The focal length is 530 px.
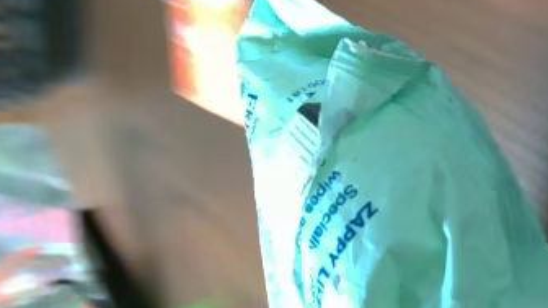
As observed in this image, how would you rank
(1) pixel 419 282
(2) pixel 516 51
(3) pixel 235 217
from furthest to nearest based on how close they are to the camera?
(3) pixel 235 217 > (2) pixel 516 51 > (1) pixel 419 282

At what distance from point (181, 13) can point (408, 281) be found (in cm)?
19.5

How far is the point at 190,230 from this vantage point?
378 millimetres

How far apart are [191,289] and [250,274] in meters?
0.11

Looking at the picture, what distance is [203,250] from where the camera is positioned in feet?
1.19

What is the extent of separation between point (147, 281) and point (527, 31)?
0.44m

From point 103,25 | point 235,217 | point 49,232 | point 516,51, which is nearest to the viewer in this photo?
point 516,51

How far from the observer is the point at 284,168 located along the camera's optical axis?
0.317 ft

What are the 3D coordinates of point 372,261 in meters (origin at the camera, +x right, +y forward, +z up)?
(0.013, 0.069, -0.014)

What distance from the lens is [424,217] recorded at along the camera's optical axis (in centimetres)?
7.0

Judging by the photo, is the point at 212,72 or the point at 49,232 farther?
the point at 49,232

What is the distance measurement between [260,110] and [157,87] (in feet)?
0.95

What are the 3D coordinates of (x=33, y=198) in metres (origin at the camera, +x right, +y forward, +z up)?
(-0.432, 1.022, -0.081)

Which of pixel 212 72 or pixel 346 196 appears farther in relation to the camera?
pixel 212 72

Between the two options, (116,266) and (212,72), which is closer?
(212,72)

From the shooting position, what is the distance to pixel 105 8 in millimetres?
457

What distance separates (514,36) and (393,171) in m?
0.09

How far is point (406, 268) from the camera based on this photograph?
6.9cm

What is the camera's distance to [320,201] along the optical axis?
0.254 ft

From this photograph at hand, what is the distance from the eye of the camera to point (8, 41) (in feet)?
1.59

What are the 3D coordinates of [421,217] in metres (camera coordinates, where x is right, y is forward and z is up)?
(0.020, 0.070, -0.009)

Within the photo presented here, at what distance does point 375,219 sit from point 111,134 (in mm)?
471

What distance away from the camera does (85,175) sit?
2.130 feet
